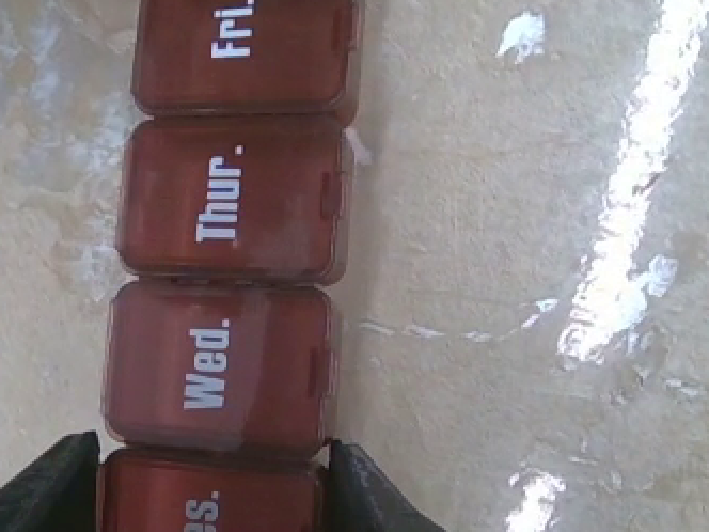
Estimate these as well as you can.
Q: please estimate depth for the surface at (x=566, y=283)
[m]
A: 0.181 meters
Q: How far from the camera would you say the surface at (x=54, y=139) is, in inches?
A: 7.3 inches
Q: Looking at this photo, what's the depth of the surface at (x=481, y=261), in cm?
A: 18.1 centimeters
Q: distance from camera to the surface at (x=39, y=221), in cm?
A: 18.5 centimeters
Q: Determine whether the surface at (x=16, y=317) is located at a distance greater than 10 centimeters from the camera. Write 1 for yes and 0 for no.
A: 1
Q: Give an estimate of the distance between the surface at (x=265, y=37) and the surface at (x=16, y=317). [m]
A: 0.091 meters
